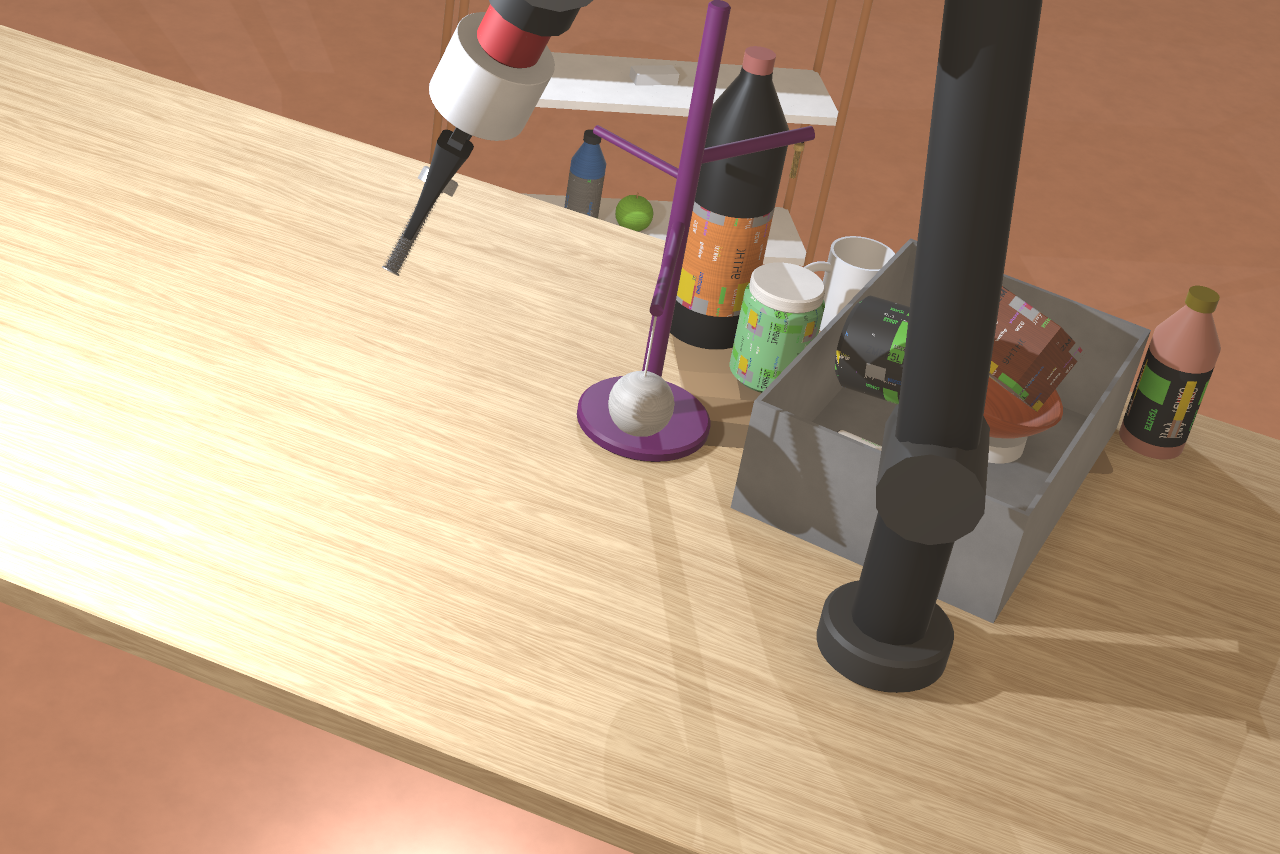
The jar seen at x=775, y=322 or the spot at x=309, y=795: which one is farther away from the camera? the spot at x=309, y=795
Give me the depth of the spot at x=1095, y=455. roughly 1.97 m
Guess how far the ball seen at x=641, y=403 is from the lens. roughly 1.69 m
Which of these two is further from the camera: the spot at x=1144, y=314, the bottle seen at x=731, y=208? the spot at x=1144, y=314
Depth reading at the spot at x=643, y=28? roughly 4.85 m
